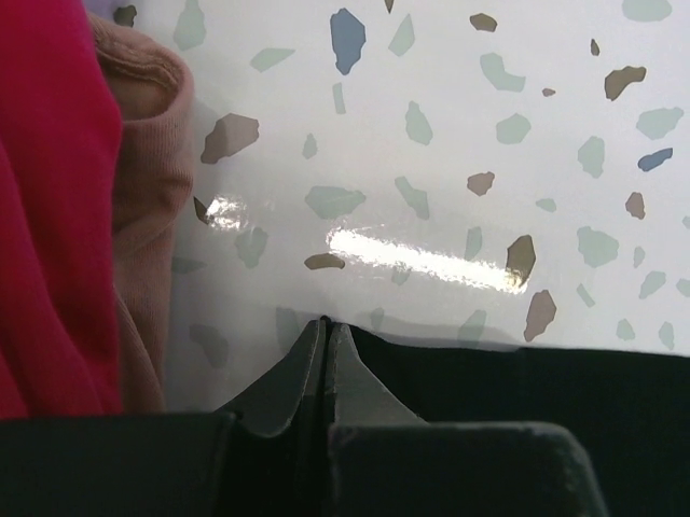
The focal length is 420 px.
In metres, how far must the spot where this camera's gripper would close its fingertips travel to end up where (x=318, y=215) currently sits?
0.041

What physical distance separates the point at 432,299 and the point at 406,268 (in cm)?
1.6

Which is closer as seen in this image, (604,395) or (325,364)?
(325,364)

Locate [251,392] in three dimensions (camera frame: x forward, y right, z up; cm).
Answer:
(8.5, -2.0, -2.7)

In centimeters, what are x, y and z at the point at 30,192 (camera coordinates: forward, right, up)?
(7.3, -5.7, 1.2)

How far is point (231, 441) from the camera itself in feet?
0.122

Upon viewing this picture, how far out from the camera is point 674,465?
0.589 feet

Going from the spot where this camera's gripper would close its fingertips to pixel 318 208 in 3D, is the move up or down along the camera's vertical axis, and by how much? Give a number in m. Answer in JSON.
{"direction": "up", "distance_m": 0.043}

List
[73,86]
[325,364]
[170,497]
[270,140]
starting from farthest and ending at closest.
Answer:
[270,140]
[325,364]
[73,86]
[170,497]

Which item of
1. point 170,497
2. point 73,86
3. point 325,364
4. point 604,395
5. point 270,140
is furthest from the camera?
point 604,395

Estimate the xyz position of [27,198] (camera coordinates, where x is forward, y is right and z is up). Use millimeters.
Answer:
(73, -57, 11)

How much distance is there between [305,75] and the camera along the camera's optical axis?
0.144m

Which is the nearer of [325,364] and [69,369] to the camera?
[69,369]

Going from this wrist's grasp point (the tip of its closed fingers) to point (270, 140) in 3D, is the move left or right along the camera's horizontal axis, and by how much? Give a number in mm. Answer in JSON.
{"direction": "left", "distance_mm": 20}

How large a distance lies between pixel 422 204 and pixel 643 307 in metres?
0.103

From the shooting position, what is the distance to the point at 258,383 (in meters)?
0.090

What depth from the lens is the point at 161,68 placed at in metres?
0.113

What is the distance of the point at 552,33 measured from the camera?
15.5 cm

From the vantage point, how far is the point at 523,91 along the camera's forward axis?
0.155m

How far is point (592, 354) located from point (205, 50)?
18.5cm

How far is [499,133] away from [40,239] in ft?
0.472

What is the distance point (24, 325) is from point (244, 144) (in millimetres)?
91

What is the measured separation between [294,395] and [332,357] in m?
0.025

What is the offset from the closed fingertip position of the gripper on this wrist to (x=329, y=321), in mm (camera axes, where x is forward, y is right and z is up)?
(4, 0, 3)

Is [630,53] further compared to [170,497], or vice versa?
[630,53]

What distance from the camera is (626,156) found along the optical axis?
0.164 meters

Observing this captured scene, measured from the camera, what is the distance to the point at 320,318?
0.152 meters
